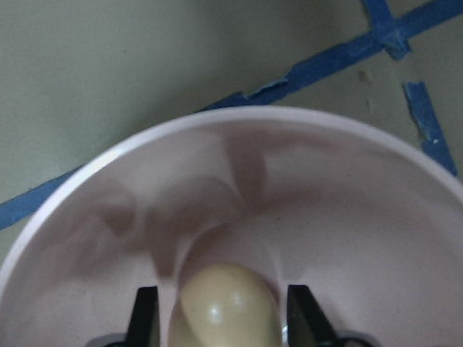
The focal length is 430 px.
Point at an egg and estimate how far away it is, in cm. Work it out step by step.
Pixel: (224, 333)
Edge pixels: (170, 321), (279, 321)
Apparent size = 279 - 170 = 109 px
Actual size: about 4.0 cm
Distance from the camera = focal length * actual size / apparent size = 430 * 4.0 / 109 = 15.8 cm
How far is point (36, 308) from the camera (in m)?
0.132
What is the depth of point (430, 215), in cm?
12.8
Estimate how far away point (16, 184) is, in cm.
17.8
